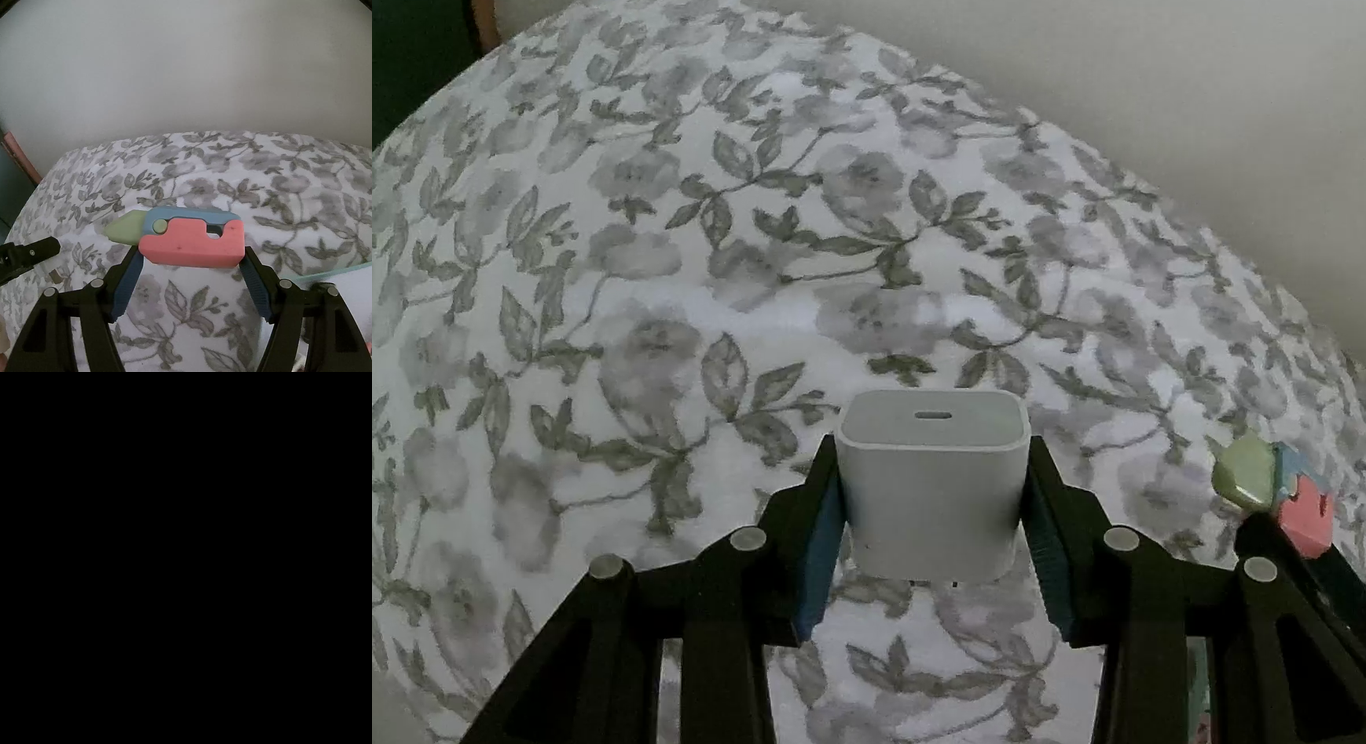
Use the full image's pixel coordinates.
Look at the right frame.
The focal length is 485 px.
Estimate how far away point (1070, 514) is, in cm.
8.4
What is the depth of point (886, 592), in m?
0.208
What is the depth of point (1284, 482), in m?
0.138
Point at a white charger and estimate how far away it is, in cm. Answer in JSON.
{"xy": [933, 478], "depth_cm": 9.8}
